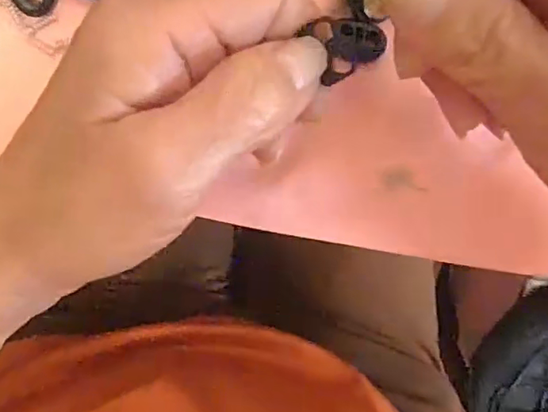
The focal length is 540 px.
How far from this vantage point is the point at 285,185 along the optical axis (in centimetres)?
20.2

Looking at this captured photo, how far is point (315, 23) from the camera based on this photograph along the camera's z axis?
147 mm

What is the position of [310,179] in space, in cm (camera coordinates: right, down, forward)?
(1.3, -1.0, 20.6)

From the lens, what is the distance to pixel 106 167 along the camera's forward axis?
119mm

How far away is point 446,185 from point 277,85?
11.1 centimetres

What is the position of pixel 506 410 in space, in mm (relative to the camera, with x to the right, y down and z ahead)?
(220, 194, 550)

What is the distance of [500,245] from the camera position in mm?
222

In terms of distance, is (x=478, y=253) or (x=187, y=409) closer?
(x=478, y=253)

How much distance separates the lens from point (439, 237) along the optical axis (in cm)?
22.1

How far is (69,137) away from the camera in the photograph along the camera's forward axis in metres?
0.12

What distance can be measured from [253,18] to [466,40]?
2.03 inches

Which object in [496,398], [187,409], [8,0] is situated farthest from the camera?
[496,398]

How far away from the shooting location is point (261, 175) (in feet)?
0.65

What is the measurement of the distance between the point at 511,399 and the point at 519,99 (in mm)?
497

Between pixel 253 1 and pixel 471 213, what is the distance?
5.25 inches

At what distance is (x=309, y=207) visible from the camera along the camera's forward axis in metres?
0.21

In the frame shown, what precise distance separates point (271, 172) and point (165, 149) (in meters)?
0.09

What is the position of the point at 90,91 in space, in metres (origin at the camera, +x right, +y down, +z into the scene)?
(-0.043, -0.027, 0.122)

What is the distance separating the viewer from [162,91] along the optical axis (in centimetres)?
12.7

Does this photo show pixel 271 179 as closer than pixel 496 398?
Yes

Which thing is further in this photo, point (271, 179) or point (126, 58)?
point (271, 179)

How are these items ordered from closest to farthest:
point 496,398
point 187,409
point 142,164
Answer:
1. point 142,164
2. point 187,409
3. point 496,398

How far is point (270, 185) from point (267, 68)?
73 mm
